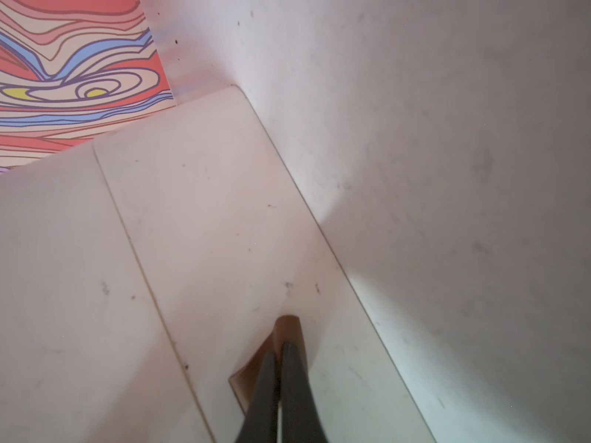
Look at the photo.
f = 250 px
Query: What's the camera's distance to the surface at (x=64, y=107)?
Result: 423 mm
Query: Need depth of the surface at (x=137, y=210) from the camera.
Result: 101 mm
Query: How far is the surface at (x=286, y=168) from where the picture was taken?
Result: 123 mm
